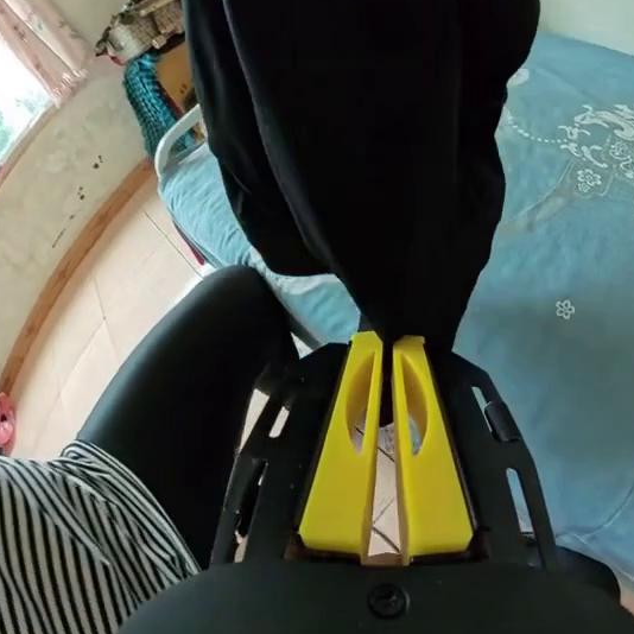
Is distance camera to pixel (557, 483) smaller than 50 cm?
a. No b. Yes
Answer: b
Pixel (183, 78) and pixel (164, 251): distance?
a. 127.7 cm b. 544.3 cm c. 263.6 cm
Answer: a
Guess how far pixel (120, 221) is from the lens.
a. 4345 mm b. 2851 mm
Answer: b
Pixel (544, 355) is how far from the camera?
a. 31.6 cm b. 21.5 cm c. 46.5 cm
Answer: a
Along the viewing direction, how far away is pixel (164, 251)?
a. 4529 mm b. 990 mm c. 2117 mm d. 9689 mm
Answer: c
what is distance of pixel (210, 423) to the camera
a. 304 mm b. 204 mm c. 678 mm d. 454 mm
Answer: d
